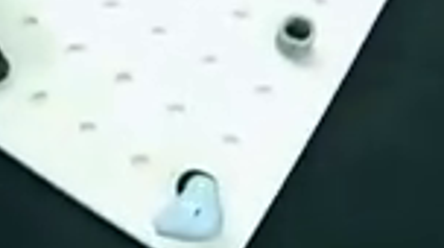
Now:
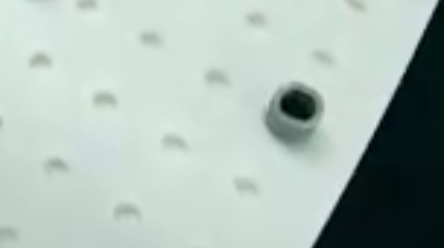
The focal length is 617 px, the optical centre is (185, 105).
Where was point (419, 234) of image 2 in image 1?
[395, 129]
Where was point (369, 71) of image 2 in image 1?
[353, 7]
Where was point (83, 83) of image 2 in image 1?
[142, 19]
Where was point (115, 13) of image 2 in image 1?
out of view
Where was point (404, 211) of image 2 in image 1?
[383, 112]
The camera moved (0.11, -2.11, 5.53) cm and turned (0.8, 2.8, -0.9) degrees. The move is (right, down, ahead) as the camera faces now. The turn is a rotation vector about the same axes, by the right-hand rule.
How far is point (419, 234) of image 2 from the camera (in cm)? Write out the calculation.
Same point in image 1: (395, 129)
Lens distortion: too large to triangulate
Estimated depth ~ 14.8 cm
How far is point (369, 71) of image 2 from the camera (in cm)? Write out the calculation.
Same point in image 1: (353, 7)
Lens distortion: too large to triangulate
Estimated depth ~ 15.5 cm
